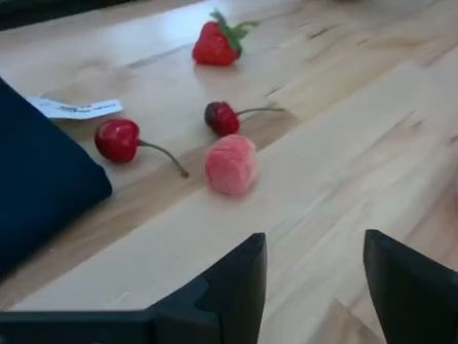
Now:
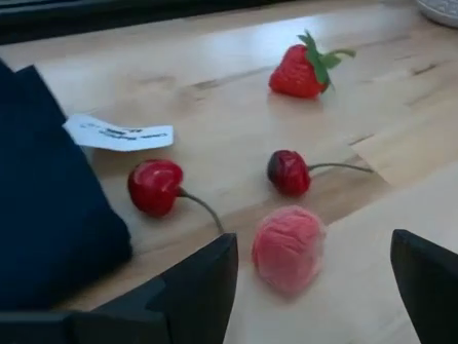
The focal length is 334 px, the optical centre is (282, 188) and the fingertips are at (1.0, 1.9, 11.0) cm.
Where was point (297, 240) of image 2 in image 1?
[236, 152]
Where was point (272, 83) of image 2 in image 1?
[195, 56]
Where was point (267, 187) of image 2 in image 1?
[207, 132]
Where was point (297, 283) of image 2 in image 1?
[241, 185]
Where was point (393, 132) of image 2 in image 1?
[299, 83]
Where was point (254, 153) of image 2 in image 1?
[190, 111]
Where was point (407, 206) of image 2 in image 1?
[315, 132]
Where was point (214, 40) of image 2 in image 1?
[132, 26]
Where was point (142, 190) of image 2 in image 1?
[107, 144]
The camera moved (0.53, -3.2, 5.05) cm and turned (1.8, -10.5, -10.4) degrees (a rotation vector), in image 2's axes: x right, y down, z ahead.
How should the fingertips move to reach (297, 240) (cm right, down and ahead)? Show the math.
Same point in image 1: (236, 152)
Lens distortion: small
Without the rotation = (236, 152) rotated by (-1.8, 10.5, 10.4) degrees = (303, 161)
Disparity in y = 161 - 240 = -79 px
Pixels from centre = 161 - 188 = -27 px
Depth = (focal length * move down - pixels from centre * move ahead) / disparity = (334 * (-3.2) - (-27) * 5.05) / (-79) = (-1068.8 - (-136.35)) / (-79) = -932.45 / (-79) = 11.8 cm
Right of the camera = (x - centre x) * depth / focal length = (297 - 282) * 11.8 / 334 = 0.5 cm
Down from the camera = (y - centre y) * depth / focal length = (240 - 188) * 11.8 / 334 = 1.8 cm
From the fingertips = (right, down, depth) - fingertips = (0.5, 1.8, 11.8) - (1.0, 1.9, 11.0) = (-0.5, -0.1, 0.8) cm
Between the fingers? maybe
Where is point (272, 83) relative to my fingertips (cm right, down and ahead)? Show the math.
Same point in image 1: (195, 56)
Lens distortion: small
Without the rotation = (195, 56) rotated by (-1.8, 10.5, 10.4) degrees = (282, 63)
Disparity in y = 63 - 83 = -20 px
Pixels from centre = 63 - 188 = -125 px
Depth = (focal length * move down - pixels from centre * move ahead) / disparity = (334 * (-3.2) - (-125) * 5.05) / (-20) = (-1068.8 - (-631.25)) / (-20) = -437.55 / (-20) = 21.9 cm
Right of the camera = (x - centre x) * depth / focal length = (272 - 282) * 21.9 / 334 = -0.7 cm
Down from the camera = (y - centre y) * depth / focal length = (83 - 188) * 21.9 / 334 = -6.9 cm
From the fingertips = (right, down, depth) - fingertips = (-0.7, -6.9, 21.9) - (1.0, 1.9, 11.0) = (-1.7, -8.8, 10.9) cm
Between the fingers? no
